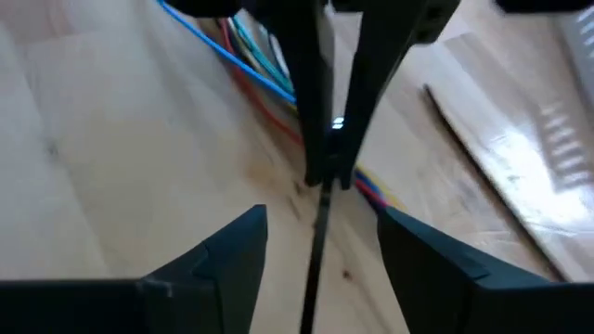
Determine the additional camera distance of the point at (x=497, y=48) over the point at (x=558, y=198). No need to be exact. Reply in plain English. The point at (x=497, y=48) sits 54 mm further back.
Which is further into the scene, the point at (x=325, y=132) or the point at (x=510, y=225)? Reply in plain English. The point at (x=510, y=225), by depth.
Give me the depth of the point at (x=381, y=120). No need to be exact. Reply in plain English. Close to 190 mm.
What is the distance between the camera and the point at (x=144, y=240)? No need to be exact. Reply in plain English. Roughly 126 mm from the viewpoint.
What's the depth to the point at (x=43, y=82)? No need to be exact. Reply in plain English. About 142 mm from the camera.
